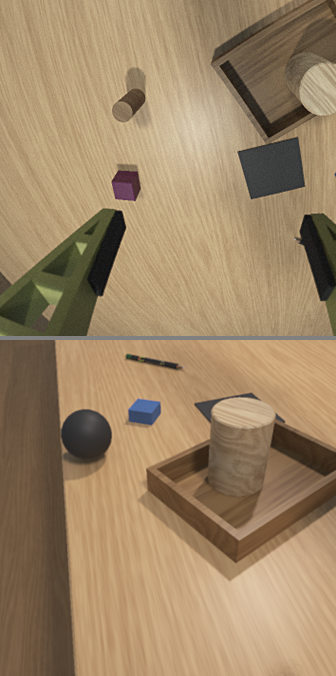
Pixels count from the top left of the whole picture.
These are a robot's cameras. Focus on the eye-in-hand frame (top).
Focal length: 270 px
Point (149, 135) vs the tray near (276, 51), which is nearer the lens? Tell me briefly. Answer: The tray near (276, 51) is nearer the lens.
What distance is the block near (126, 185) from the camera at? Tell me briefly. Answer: 40.6 cm or so.
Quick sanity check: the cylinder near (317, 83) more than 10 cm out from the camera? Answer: yes
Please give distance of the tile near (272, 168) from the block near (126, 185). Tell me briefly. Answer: ~22.2 cm
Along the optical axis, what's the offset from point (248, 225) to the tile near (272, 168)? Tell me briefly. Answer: Depth difference is -7.1 cm.
